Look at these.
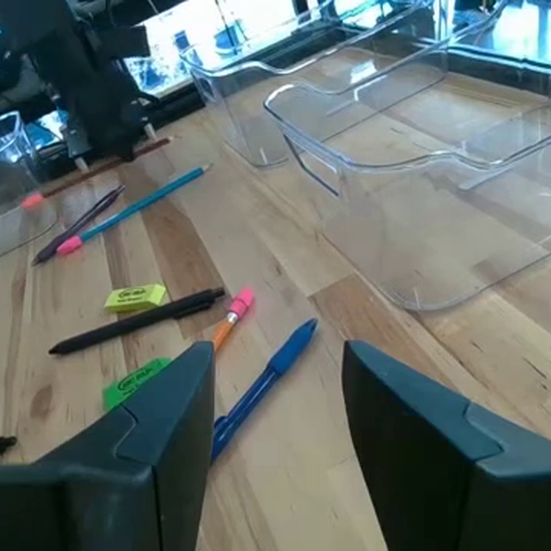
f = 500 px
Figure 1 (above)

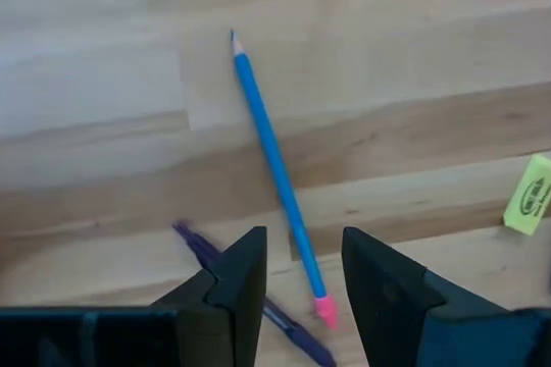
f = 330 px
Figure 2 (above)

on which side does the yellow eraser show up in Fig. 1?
Left
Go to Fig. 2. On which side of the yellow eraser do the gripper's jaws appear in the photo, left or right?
Left
